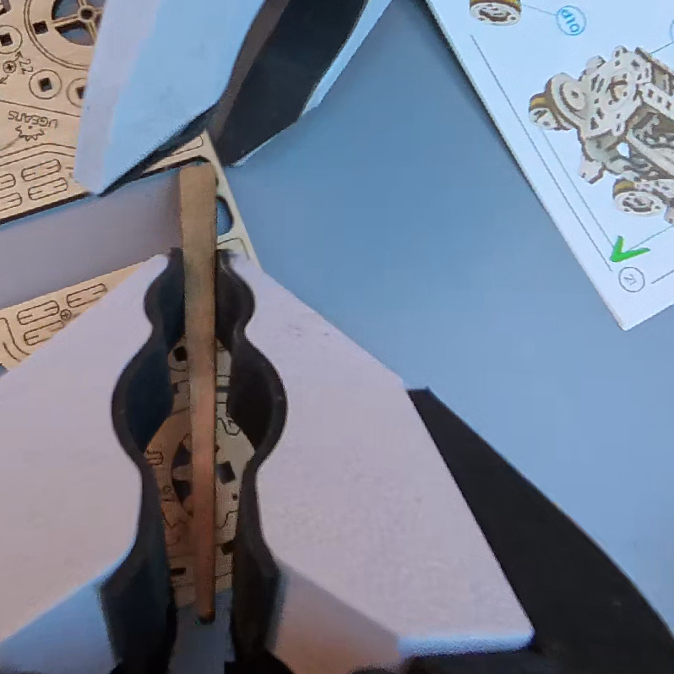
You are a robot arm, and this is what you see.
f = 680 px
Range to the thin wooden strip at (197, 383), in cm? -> 14.2 cm
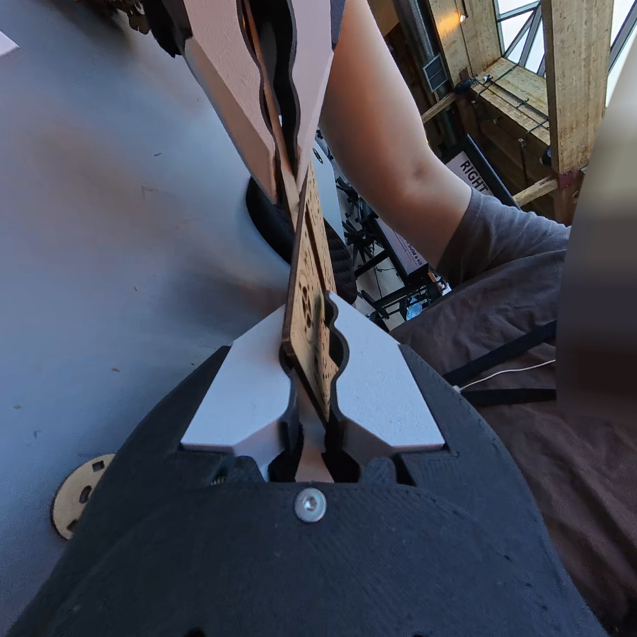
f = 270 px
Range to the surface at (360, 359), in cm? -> 8.9 cm
